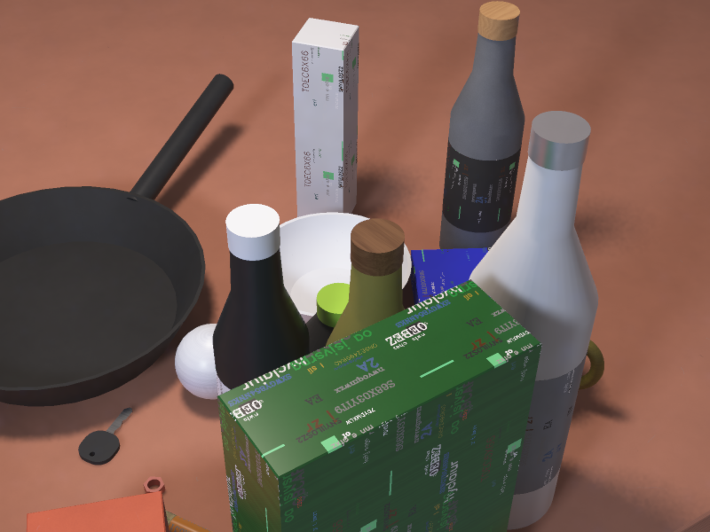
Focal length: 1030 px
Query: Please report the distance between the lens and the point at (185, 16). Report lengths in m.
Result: 1.235 metres
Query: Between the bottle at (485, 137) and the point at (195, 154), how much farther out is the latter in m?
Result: 0.213 metres
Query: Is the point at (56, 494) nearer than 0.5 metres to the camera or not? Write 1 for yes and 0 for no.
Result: 0
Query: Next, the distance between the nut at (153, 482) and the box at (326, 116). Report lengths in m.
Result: 0.331 metres
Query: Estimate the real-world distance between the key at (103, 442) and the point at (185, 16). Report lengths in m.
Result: 0.651 metres
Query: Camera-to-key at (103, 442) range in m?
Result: 0.744 metres
